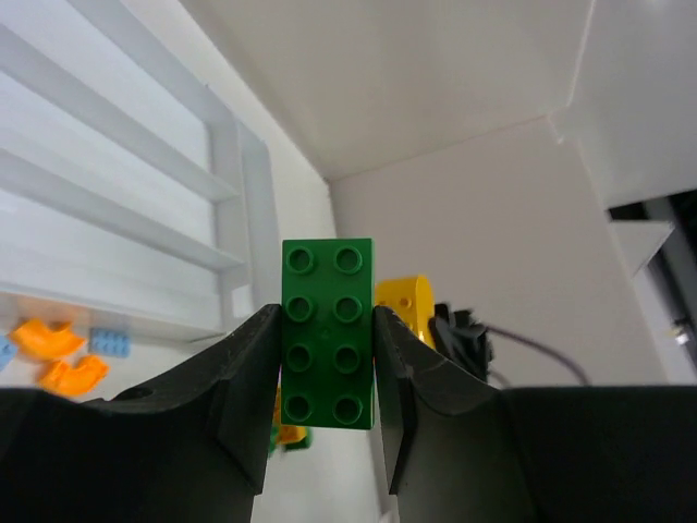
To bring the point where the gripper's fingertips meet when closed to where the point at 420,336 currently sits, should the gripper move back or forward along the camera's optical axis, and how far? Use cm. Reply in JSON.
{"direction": "forward", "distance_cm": 13.6}

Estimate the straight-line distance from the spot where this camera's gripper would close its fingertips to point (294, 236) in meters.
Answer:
0.557

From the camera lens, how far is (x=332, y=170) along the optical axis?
98.0 cm

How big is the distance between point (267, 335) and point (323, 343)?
1.07 inches

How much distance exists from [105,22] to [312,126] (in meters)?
0.493

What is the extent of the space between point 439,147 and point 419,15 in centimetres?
36.1

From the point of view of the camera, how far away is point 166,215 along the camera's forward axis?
38.5cm

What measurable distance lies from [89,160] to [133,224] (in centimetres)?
5.8

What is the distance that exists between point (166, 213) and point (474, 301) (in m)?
0.636

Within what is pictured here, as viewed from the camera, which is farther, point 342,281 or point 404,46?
point 404,46

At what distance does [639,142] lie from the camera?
3.455 ft

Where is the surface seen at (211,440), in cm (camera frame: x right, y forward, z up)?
(-2.3, 7.0, -2.9)

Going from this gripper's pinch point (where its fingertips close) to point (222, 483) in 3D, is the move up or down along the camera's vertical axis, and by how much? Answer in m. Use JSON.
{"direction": "down", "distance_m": 0.023}

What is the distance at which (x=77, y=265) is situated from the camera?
284mm

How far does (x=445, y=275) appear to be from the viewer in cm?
88.5

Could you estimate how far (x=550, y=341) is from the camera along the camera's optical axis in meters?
0.791

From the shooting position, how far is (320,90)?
29.13 inches

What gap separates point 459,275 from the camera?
0.876 meters

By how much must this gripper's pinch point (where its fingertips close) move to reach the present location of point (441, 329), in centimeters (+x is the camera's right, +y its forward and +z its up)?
(7.3, 16.4, -2.9)

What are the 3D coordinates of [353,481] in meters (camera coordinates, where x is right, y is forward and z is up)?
(0.004, 0.682, -0.344)

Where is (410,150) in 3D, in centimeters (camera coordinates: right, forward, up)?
(13.2, 94.7, 25.9)

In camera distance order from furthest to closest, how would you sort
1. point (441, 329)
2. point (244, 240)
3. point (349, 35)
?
point (349, 35) → point (244, 240) → point (441, 329)

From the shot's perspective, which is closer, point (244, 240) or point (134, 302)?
point (134, 302)

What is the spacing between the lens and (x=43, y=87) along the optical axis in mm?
287

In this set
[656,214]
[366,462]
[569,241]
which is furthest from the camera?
[656,214]

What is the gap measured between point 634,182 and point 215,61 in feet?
4.034

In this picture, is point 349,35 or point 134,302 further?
point 349,35
